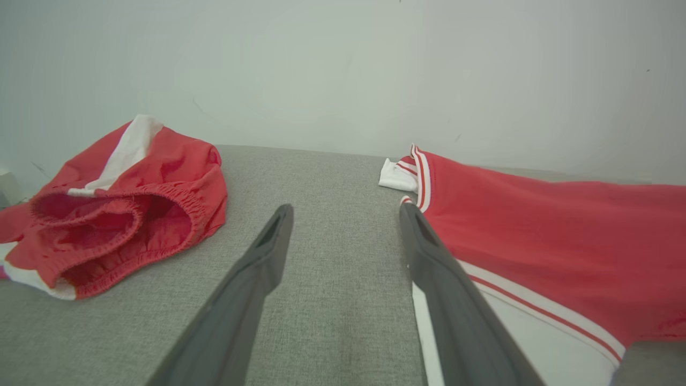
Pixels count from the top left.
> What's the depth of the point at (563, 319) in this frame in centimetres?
19.3 centimeters.
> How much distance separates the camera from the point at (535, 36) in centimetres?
50.2 centimeters.
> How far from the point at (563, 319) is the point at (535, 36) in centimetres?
56.5 centimeters.
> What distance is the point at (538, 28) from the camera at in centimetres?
49.5 centimeters.
